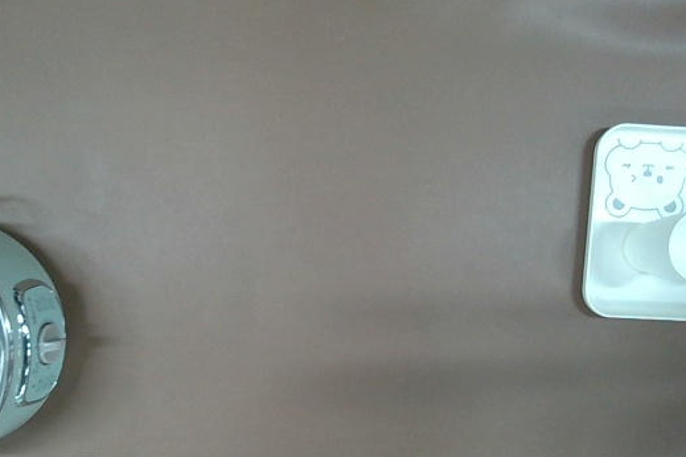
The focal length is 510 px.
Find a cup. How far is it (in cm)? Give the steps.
Position in the image: (665, 247)
Opposite edges: (664, 218), (664, 278)
Span in pixels = 278 - 218 = 60 px
Actual span: about 6.7 cm
Depth = focal length * actual span / span in pixels = 510 * 6.7 / 60 = 57.0 cm
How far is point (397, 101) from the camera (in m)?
0.576
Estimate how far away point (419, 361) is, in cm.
59.6
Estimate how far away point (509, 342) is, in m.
0.598
